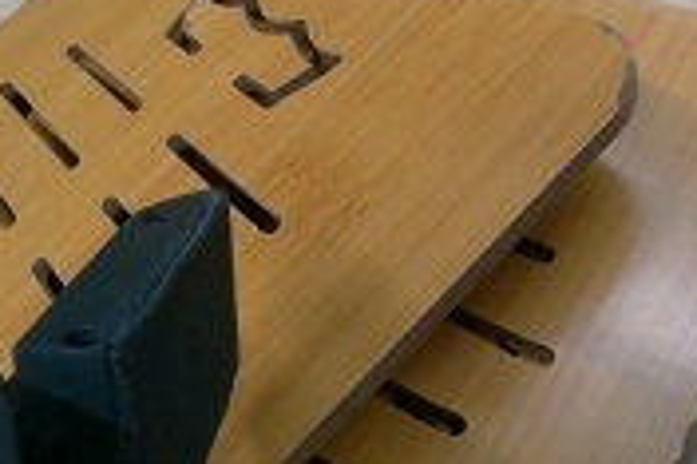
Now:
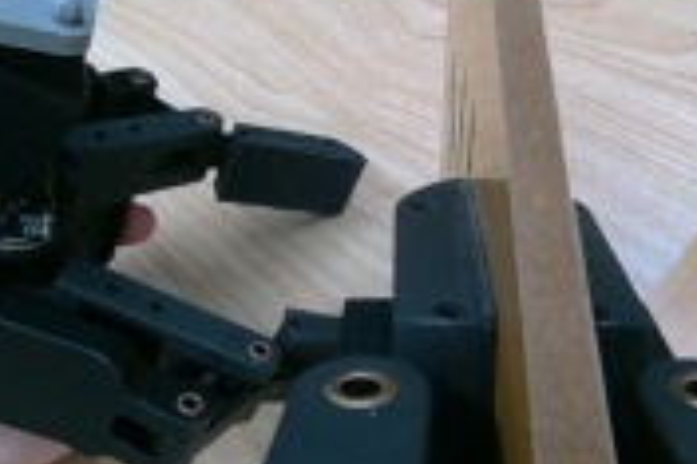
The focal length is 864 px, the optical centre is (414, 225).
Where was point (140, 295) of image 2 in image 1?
moved
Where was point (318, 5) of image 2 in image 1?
out of view
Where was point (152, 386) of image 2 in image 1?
moved
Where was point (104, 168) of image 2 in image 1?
out of view
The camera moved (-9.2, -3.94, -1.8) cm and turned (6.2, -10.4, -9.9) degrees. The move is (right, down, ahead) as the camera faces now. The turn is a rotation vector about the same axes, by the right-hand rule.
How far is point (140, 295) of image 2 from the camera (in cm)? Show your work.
In image 1: it moved, so can't triangulate
Estimated depth: about 17.8 cm
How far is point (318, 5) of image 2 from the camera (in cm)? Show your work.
In image 1: out of view, so can't triangulate
Estimated depth: about 34.2 cm
